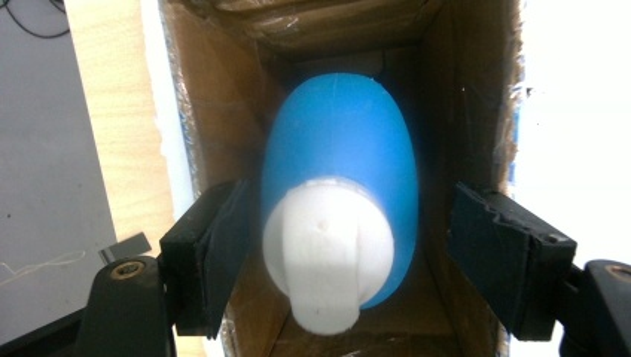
Give me the direct distance from the blue bottle seen at 343,140 to the surface at 417,17. Report lengths in m.

0.128 m.

what is distance of the white cap to the camera
Report lengths in m.

0.070 m.

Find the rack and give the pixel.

Not found.

dist the surface at 212,182 to the surface at 320,67 (m)?

0.167 m.

